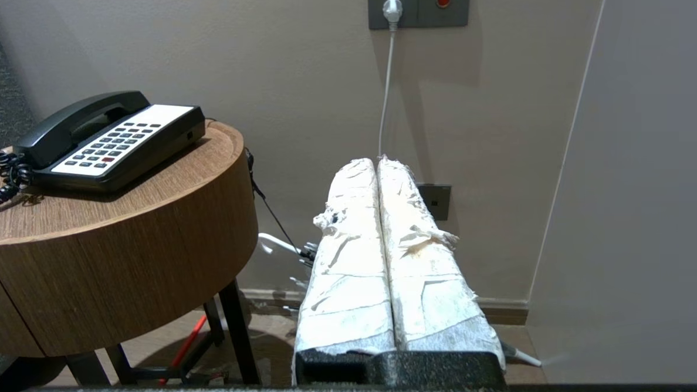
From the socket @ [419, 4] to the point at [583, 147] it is 393 millimeters.
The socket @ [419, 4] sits 648 millimeters from the camera.
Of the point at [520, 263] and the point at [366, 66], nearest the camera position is the point at [366, 66].
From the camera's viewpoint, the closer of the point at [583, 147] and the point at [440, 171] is the point at [583, 147].
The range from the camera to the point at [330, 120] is 765 millimeters.
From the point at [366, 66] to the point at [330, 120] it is 128 millimeters.
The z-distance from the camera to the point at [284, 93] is 745 millimeters.
